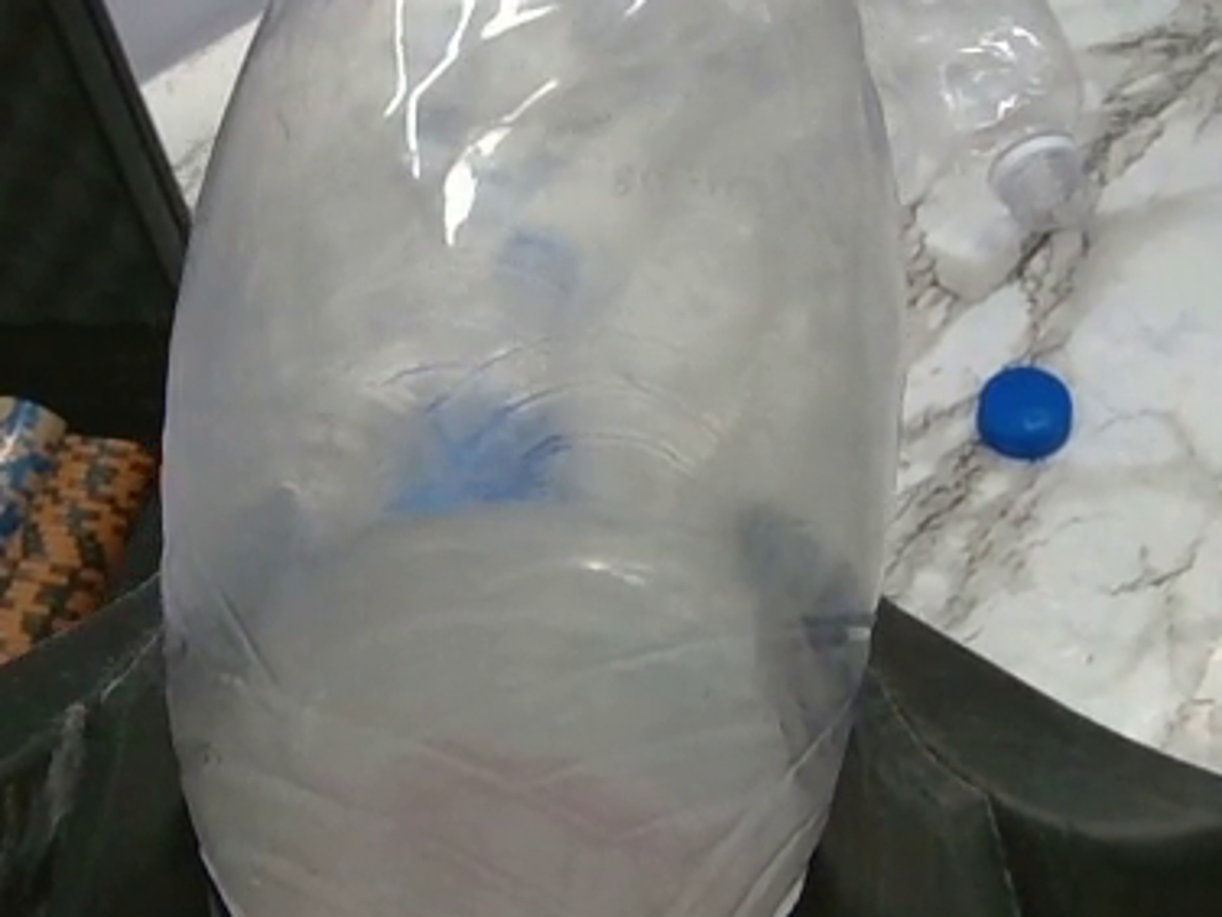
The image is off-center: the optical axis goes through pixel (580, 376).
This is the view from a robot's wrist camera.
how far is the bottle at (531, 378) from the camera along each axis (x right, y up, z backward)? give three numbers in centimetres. -0.3, 0.0, -7.5
